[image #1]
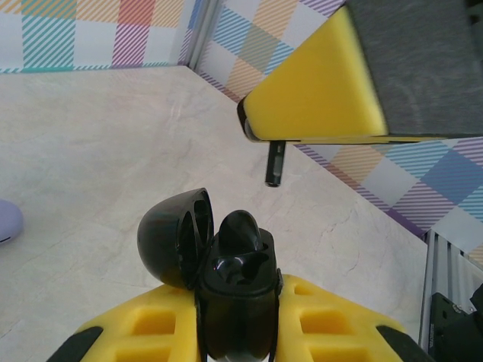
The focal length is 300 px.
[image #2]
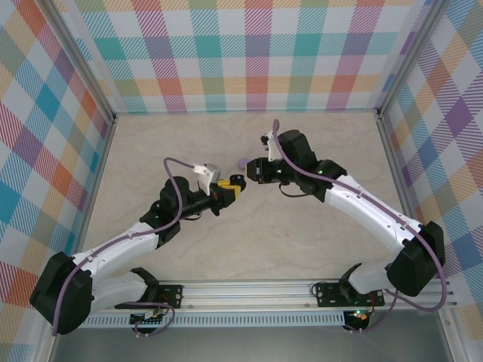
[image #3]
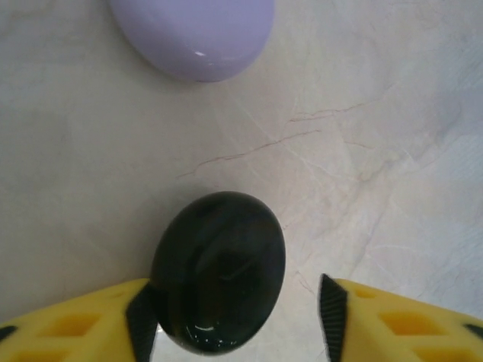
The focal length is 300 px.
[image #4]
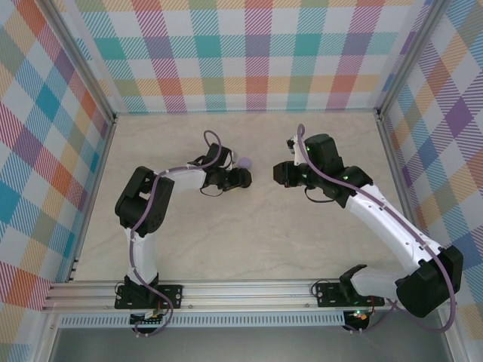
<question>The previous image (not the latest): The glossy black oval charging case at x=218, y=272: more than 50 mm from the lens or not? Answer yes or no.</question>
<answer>Yes.</answer>
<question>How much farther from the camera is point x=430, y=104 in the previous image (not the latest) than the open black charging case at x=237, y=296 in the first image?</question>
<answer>143 mm.</answer>
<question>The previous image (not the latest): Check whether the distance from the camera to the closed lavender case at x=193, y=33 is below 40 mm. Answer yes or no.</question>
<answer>No.</answer>
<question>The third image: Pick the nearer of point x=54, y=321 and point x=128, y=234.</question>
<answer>Point x=54, y=321.</answer>
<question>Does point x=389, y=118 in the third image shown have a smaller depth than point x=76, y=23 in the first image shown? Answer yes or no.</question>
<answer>Yes.</answer>
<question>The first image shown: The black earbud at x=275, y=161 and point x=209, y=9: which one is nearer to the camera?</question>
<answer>The black earbud at x=275, y=161.</answer>
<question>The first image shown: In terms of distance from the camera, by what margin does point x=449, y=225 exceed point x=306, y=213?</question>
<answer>Roughly 132 mm.</answer>
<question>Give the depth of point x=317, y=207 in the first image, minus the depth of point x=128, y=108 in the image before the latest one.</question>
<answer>457 mm.</answer>
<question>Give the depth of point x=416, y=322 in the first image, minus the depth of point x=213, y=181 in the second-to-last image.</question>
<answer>323 mm.</answer>
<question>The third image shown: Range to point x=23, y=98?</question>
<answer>Roughly 71 mm.</answer>
